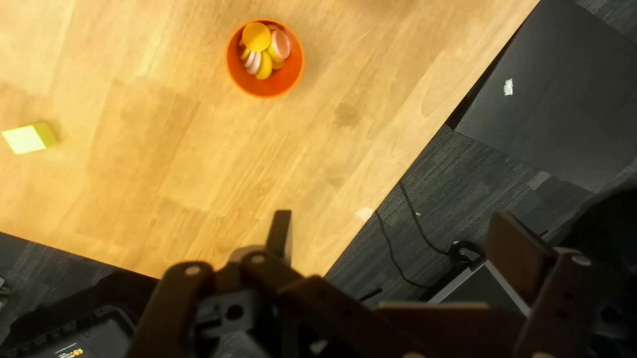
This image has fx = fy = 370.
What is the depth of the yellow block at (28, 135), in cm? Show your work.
Actual size ≈ 2.9 cm
Edges: (26, 126), (32, 150)
Apparent size = √((32 − 26)² + (150 − 126)²) = 25 px
Distance from the camera = focal length × actual size ÷ apparent size = 370 × 2.9 ÷ 25 = 42.9 cm
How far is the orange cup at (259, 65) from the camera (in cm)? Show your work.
Actual size ≈ 8.4 cm
Edges: (245, 92), (283, 25)
Apparent size = √((283 − 245)² + (92 − 25)²) = 77 px
Distance from the camera = focal length × actual size ÷ apparent size = 370 × 8.4 ÷ 77 = 40.4 cm
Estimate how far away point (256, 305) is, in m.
0.115
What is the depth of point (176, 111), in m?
0.454
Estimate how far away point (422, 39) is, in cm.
45.7
